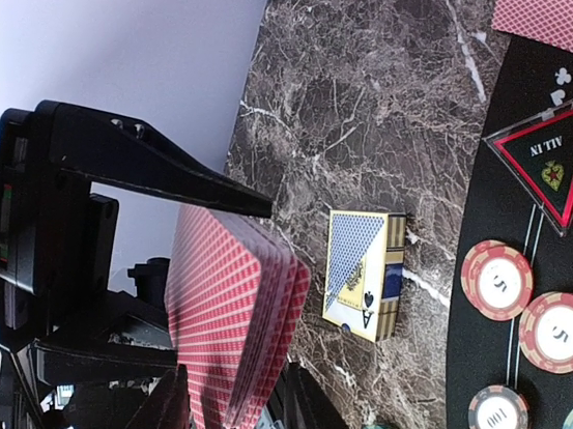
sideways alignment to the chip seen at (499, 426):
right by 5.5 inches
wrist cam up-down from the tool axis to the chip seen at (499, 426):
down by 2.9 inches
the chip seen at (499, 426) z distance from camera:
5.0 inches
